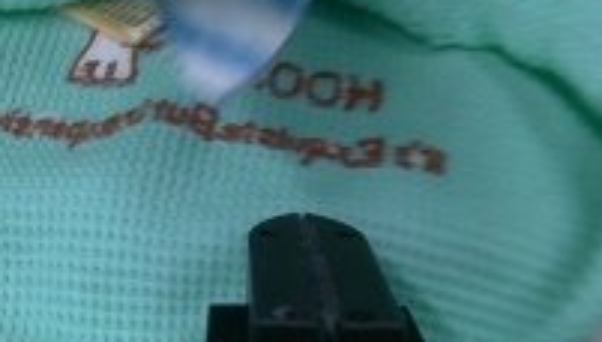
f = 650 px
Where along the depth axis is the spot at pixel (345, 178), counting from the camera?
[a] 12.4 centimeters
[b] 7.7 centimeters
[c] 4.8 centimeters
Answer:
[a]
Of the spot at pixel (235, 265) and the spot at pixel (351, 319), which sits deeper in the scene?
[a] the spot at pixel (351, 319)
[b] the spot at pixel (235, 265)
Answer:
[b]
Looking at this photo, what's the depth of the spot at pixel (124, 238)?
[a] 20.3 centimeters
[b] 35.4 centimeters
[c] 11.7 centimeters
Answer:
[c]
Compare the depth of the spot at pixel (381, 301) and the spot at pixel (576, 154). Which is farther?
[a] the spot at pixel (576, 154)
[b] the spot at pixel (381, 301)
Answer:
[a]
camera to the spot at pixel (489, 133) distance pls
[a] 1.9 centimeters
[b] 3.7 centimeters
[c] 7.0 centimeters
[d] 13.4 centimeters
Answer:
[d]
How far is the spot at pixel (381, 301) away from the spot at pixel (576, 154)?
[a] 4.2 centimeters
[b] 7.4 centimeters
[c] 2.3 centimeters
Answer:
[b]
